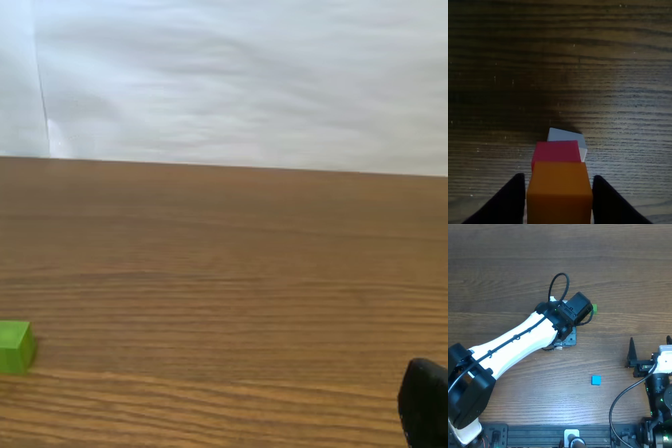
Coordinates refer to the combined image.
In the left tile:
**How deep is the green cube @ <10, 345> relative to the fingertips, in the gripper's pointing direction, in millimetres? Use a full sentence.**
The along-axis distance from the fingertips to the green cube @ <10, 345> works out to 154 mm.

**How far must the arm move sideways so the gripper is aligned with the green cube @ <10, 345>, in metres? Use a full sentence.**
The side-to-side move that centers the gripper on the green cube @ <10, 345> is 0.122 m left.

